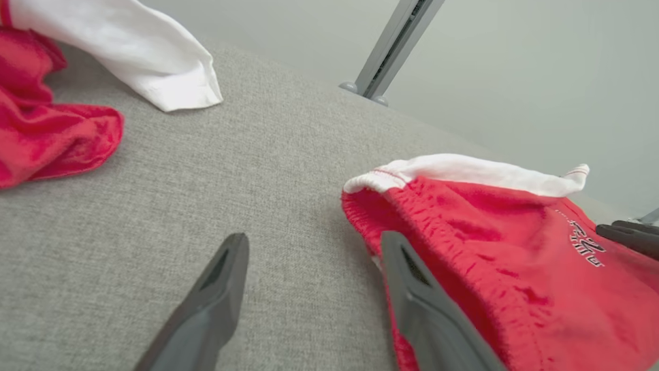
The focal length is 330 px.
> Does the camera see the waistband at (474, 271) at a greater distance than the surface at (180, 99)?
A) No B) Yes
A
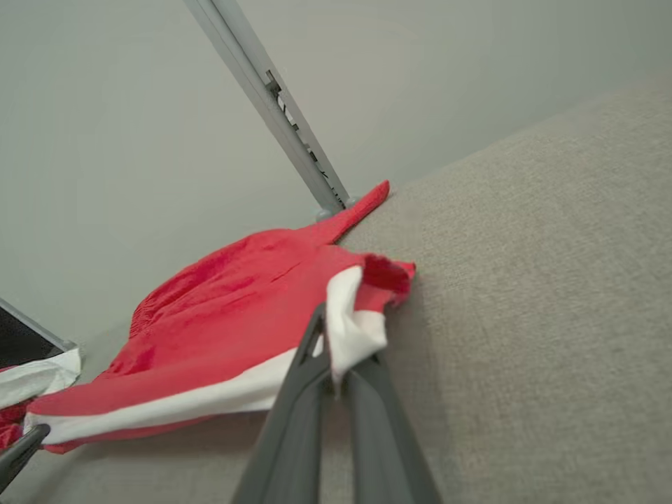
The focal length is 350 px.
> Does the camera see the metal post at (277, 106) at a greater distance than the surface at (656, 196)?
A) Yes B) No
A
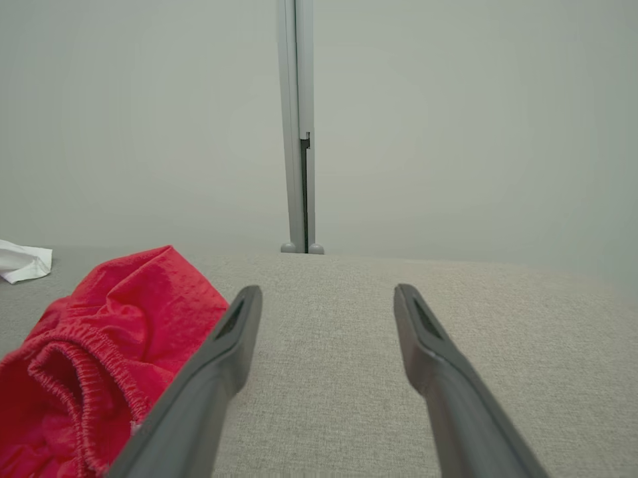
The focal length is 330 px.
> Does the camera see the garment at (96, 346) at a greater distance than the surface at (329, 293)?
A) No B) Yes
A
